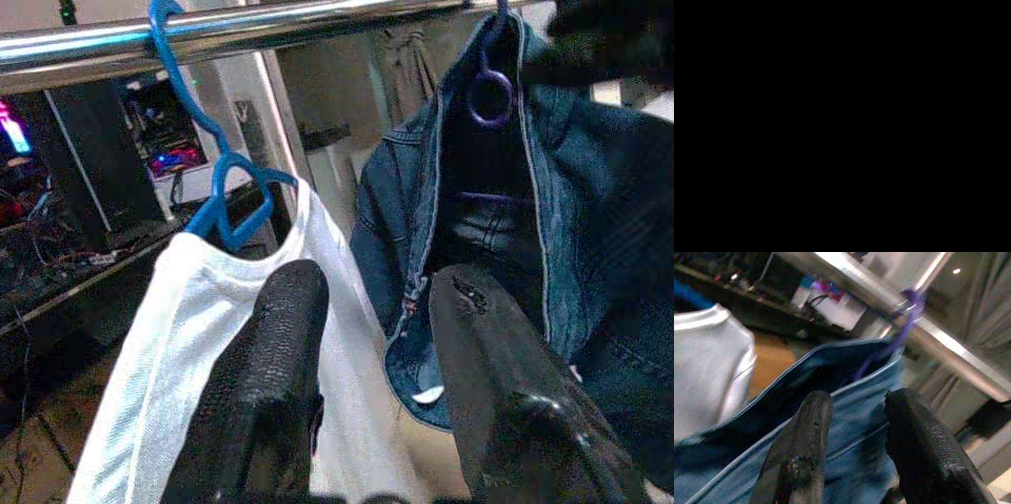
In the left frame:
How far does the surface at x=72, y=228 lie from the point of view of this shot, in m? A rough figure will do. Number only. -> 0.89
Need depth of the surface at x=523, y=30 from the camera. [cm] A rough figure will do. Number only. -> 29
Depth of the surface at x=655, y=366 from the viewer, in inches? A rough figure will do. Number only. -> 12
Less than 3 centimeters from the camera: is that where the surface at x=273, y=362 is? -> no
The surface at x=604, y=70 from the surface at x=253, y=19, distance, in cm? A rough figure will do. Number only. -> 19
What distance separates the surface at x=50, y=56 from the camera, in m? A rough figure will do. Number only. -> 0.18
